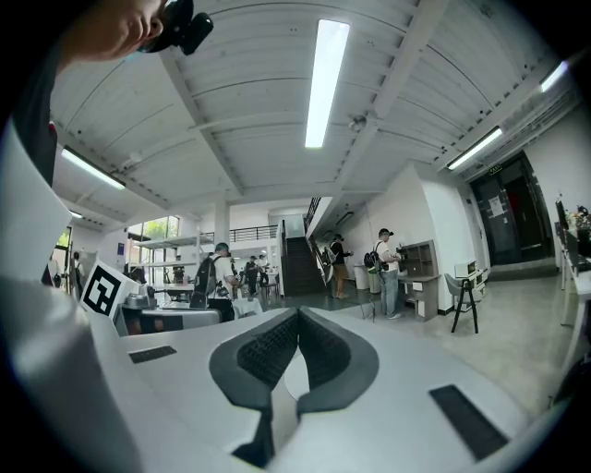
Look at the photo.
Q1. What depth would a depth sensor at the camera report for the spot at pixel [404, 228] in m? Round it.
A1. 2.6

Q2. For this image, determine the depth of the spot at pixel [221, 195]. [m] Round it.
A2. 2.8

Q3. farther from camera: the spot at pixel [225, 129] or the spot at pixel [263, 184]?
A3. spot at pixel [263, 184]

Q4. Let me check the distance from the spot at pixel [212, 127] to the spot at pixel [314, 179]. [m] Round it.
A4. 2.1

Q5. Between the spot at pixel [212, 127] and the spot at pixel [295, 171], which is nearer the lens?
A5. spot at pixel [212, 127]

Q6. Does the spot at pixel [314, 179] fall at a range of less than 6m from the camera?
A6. yes

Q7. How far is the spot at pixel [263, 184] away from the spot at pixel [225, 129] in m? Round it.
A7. 1.4

